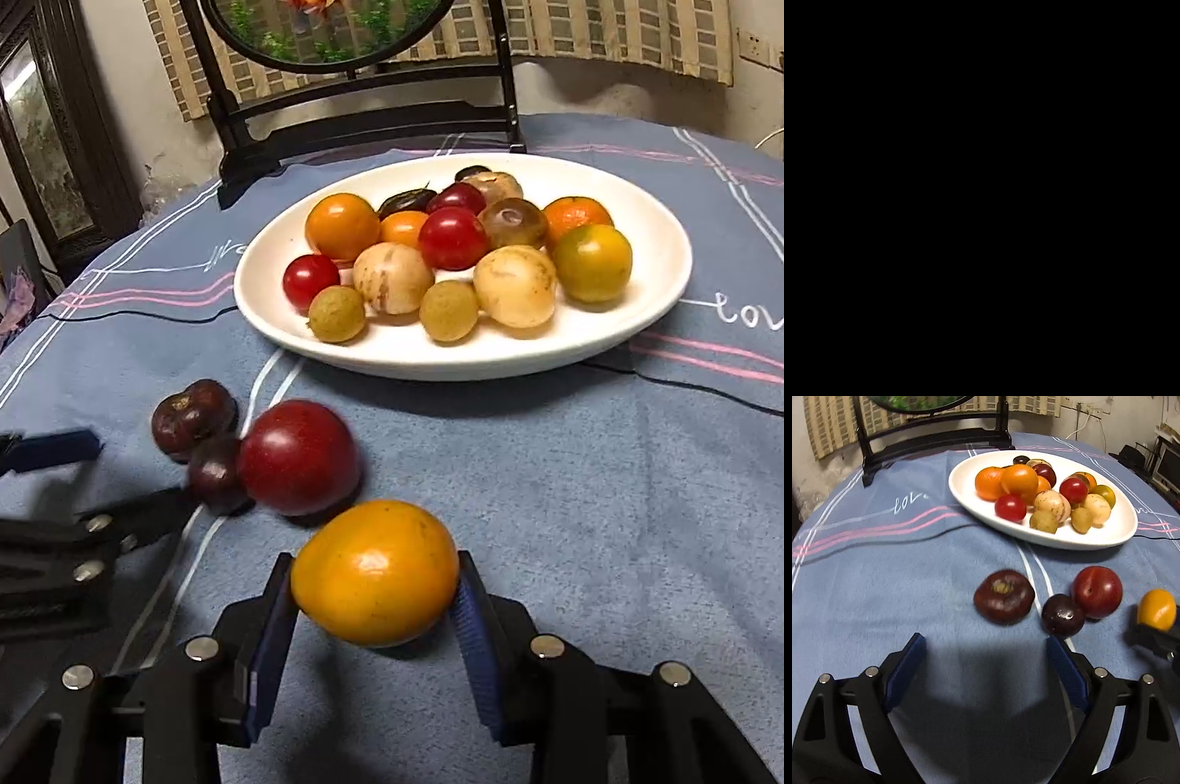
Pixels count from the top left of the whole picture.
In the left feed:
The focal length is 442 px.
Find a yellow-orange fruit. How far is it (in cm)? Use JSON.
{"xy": [374, 570], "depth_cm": 9.4}
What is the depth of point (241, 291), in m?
0.209
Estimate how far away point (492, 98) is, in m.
0.777
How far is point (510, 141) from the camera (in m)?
0.344
